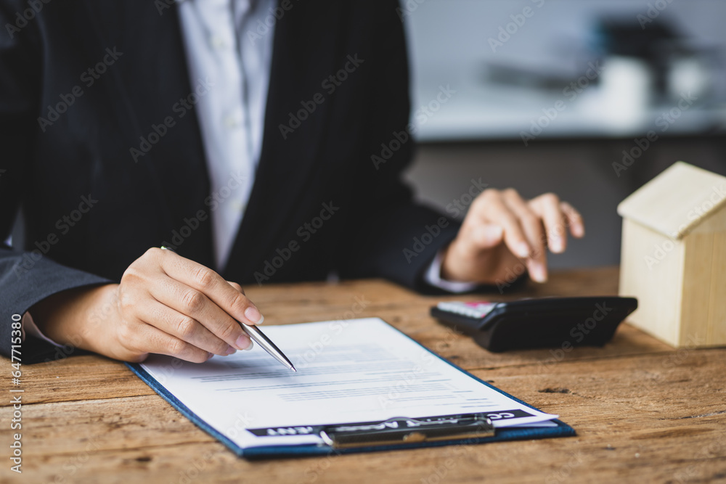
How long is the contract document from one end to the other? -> approx. 31.6 centimeters
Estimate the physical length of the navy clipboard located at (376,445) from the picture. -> approx. 30.3 centimeters
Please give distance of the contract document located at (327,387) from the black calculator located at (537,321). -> approx. 20.7 centimeters
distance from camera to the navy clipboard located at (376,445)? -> approx. 67.3 centimeters
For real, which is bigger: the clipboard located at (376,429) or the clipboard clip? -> the clipboard
